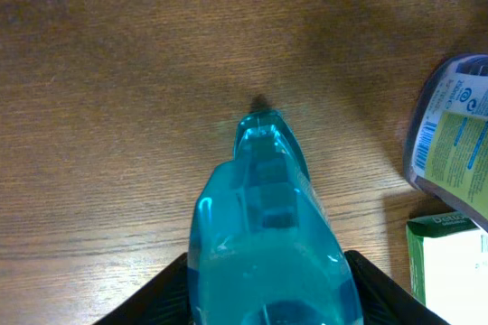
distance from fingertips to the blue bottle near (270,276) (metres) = 0.024
